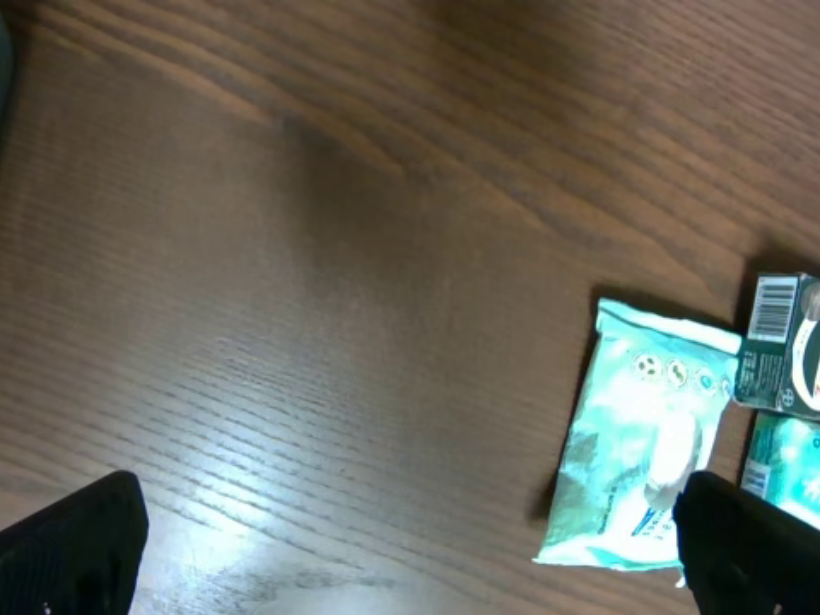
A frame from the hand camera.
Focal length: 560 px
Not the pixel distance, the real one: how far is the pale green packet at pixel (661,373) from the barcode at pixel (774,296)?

about 7.1 centimetres

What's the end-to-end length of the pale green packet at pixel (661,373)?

about 11.7 centimetres

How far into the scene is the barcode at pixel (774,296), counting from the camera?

about 26.0 centimetres

